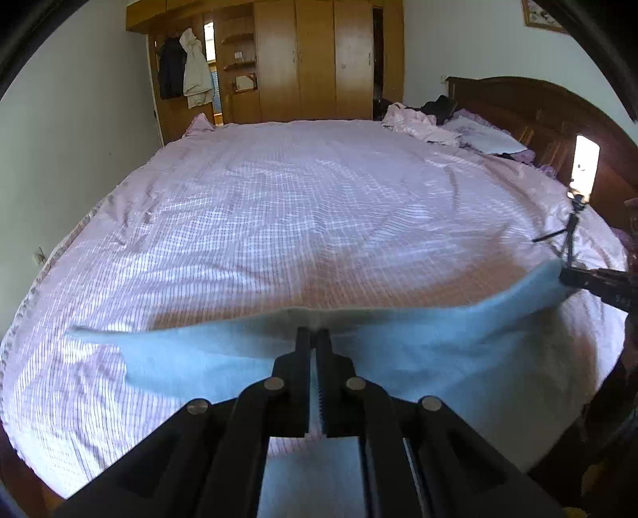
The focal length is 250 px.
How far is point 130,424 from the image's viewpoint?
0.556 ft

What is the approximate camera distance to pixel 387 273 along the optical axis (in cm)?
33.0

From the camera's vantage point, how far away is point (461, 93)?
128.6 centimetres

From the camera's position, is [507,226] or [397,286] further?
[507,226]

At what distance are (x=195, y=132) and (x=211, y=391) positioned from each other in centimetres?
155.1

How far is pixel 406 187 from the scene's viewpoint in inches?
20.66

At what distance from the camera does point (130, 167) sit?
77.67 inches

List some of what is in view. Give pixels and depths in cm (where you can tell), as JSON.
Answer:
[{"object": "pink checked sheet", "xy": [299, 207], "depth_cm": 45.7}, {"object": "light blue pants", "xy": [399, 339]}]

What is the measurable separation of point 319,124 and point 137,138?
2.358m

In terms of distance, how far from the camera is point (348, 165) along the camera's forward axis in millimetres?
626

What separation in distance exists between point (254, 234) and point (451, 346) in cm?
33.3

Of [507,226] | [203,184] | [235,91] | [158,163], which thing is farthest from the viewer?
[235,91]

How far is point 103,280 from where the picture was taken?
308 mm

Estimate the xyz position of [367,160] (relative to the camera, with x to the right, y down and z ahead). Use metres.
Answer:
(0.174, -0.335, 0.675)

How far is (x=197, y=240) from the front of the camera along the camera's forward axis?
0.387 meters

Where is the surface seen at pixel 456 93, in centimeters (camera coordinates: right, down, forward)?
(121.7, -146.6, 133.9)

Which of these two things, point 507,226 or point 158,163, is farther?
point 158,163

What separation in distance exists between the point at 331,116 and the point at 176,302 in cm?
275.4
